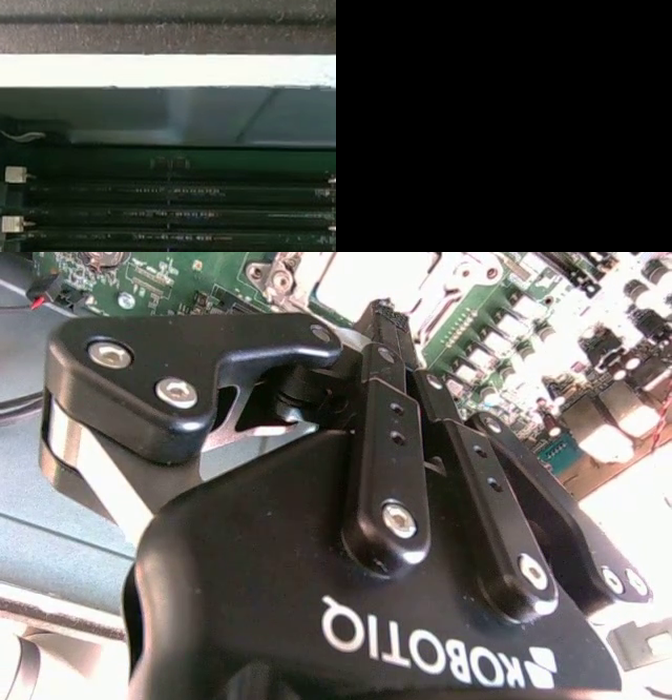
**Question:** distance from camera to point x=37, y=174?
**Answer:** Its depth is about 0.226 m.

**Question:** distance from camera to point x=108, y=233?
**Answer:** Its depth is about 0.221 m.

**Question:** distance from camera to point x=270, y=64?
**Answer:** Its depth is about 0.080 m.

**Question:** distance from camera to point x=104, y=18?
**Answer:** Its depth is about 0.081 m.

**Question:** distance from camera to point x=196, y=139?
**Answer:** Its depth is about 0.212 m.

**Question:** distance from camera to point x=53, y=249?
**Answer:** Its depth is about 0.217 m.

